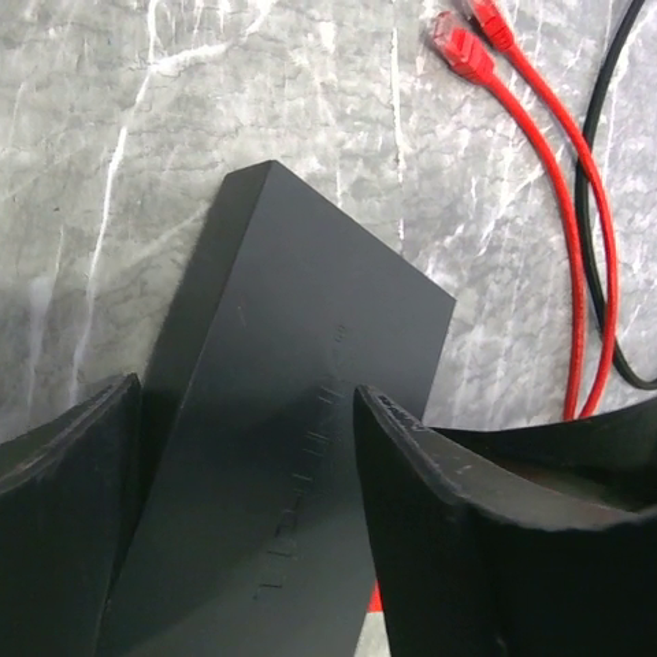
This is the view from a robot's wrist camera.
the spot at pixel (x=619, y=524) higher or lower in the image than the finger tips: Lower.
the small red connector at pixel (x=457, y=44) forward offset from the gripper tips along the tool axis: 0.164 m.
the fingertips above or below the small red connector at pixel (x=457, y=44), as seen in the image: Below.
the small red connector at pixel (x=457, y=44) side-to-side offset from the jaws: 0.086 m to the right.
